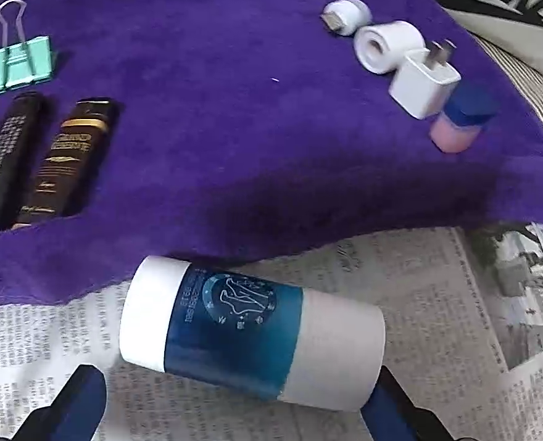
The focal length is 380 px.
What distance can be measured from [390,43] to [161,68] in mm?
125

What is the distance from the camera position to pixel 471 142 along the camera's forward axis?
17.8 cm

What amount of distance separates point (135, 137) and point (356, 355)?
0.130 meters

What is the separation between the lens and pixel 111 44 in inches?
7.76

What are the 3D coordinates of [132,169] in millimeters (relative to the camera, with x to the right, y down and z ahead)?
(-58, -23, 153)

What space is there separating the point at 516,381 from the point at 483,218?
0.255 ft

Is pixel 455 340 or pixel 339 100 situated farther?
pixel 339 100

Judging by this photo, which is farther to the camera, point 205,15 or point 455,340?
point 205,15

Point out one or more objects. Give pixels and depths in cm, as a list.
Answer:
- white charger (424, 81): 17.6 cm
- purple towel (214, 118): 17.2 cm
- green binder clip (18, 60): 16.6 cm

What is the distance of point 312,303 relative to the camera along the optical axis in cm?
10.3

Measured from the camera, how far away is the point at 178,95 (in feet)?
0.582

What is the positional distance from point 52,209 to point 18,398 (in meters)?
0.074

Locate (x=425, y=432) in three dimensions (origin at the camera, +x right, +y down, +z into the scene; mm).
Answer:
(38, 48, 74)

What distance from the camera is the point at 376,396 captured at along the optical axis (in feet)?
0.317

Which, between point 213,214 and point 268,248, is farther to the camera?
point 268,248

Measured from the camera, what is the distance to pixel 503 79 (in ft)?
0.605

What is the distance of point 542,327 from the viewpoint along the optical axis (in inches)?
5.82

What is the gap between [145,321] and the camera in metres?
0.095
